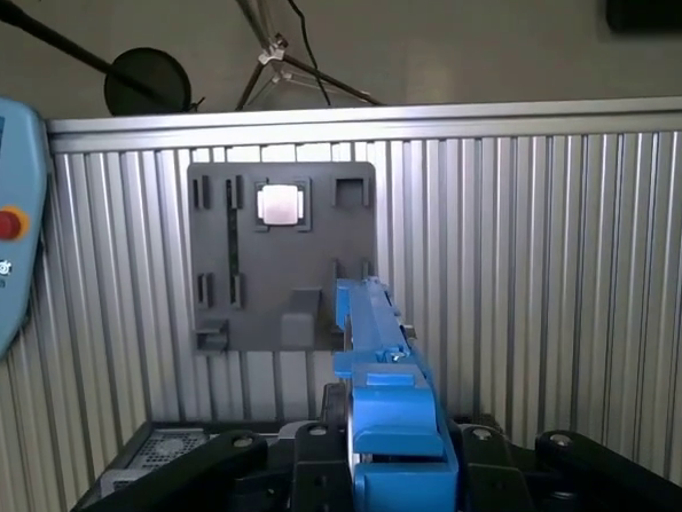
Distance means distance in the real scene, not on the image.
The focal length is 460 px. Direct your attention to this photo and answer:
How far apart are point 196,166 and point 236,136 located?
5.5cm

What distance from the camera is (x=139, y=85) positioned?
1.152m

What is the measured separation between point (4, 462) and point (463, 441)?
645 mm

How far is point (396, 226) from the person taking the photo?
522 mm

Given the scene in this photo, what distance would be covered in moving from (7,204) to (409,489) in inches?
20.54

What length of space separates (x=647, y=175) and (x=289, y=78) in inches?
34.96

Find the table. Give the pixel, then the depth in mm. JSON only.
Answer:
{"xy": [540, 262], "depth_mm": 531}

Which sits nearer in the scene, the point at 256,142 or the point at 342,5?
the point at 256,142

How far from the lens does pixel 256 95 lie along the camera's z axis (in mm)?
1209

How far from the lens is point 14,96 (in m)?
1.233

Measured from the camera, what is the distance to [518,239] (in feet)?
1.735

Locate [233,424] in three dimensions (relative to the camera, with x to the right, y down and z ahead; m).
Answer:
(-0.126, 0.197, 0.526)

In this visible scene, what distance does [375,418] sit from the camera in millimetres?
114

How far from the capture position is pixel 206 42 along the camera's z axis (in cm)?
123.3

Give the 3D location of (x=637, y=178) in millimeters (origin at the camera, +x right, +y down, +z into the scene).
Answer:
(341, -90, 522)

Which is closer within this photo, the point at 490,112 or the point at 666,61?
the point at 490,112

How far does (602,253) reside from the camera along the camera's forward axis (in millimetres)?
529

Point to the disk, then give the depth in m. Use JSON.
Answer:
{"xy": [376, 331], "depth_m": 0.170}
